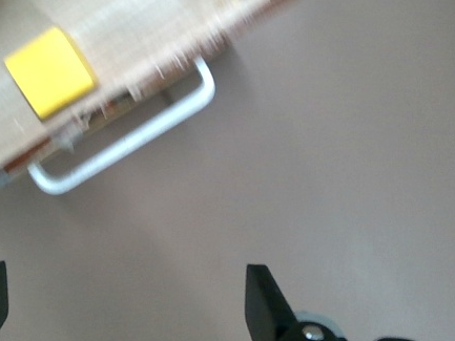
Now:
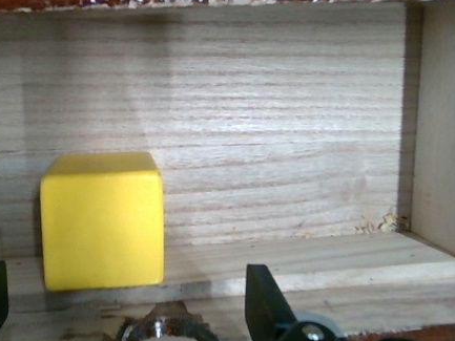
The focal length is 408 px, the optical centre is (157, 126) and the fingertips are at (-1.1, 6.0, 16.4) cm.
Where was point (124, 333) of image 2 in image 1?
[84, 112]
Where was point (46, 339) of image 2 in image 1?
[48, 135]
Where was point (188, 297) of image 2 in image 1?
[117, 86]
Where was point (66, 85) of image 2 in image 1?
[3, 22]
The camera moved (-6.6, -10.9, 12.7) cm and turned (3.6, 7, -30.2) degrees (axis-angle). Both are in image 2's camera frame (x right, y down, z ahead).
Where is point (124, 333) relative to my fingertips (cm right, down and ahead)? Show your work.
Same point in image 1: (84, 112)
Lens distortion: small
With the camera's turn undone = (84, 112) rotated by (-3.6, -7, 30.2) degrees = (45, 88)
Disparity in y = 88 − 333 = -245 px
Pixels from centre = 88 − 126 = -38 px
Depth = (focal length × move down − pixels from centre × move ahead) / disparity = (408 × (-10.9) − (-38) × 12.7) / (-245) = (-4447.2 − (-482.6)) / (-245) = -3964.6 / (-245) = 16.2 cm
Right of the camera = (x − centre x) × depth / focal length = (124 − 157) × 16.2 / 408 = -1.3 cm
Down from the camera = (y − centre y) × depth / focal length = (333 − 126) × 16.2 / 408 = 8.2 cm
Offset = (right, down, depth) − fingertips = (-1.3, 8.2, 16.2) − (-1.1, 6.0, 16.4) = (-0.2, 2.2, -0.2) cm
Between the fingers? no
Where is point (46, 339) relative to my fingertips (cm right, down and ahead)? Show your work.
Same point in image 1: (48, 135)
Lens distortion: small
With the camera's turn undone = (48, 135) rotated by (-3.6, -7, 30.2) degrees = (-1, 89)
Disparity in y = 89 − 339 = -250 px
Pixels from centre = 89 − 126 = -37 px
Depth = (focal length × move down − pixels from centre × move ahead) / disparity = (408 × (-10.9) − (-37) × 12.7) / (-250) = (-4447.2 − (-469.9)) / (-250) = -3977.3 / (-250) = 15.9 cm
Right of the camera = (x − centre x) × depth / focal length = (46 − 157) × 15.9 / 408 = -4.3 cm
Down from the camera = (y − centre y) × depth / focal length = (339 − 126) × 15.9 / 408 = 8.3 cm
Offset = (right, down, depth) − fingertips = (-4.3, 8.3, 15.9) − (-1.1, 6.0, 16.4) = (-3.2, 2.3, -0.5) cm
Between the fingers? no
